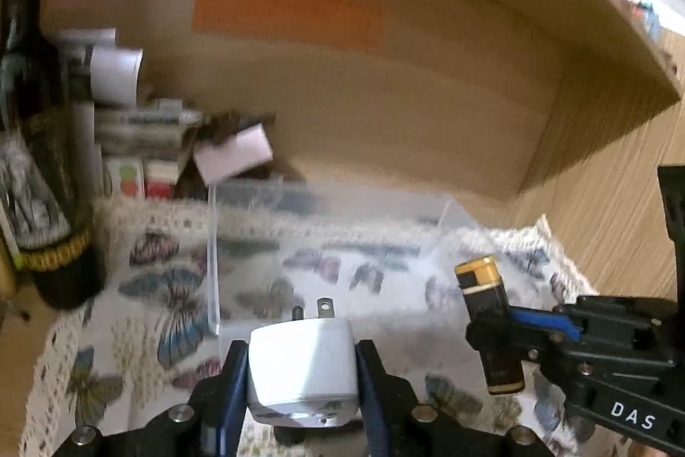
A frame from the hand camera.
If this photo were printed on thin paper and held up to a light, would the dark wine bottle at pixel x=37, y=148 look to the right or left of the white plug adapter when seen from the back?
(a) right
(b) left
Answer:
(a) right
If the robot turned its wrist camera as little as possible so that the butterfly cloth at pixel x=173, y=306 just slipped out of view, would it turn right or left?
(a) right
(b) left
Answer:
(a) right
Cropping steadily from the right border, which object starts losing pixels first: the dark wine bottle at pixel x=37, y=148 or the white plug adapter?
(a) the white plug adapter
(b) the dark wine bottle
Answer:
(a) the white plug adapter
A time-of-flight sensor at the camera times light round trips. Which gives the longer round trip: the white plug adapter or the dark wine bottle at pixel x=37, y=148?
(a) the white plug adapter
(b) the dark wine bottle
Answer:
(b) the dark wine bottle
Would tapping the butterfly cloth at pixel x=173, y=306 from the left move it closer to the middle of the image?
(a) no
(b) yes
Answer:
(b) yes
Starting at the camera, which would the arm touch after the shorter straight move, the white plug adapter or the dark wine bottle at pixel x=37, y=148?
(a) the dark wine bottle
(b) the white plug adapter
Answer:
(b) the white plug adapter
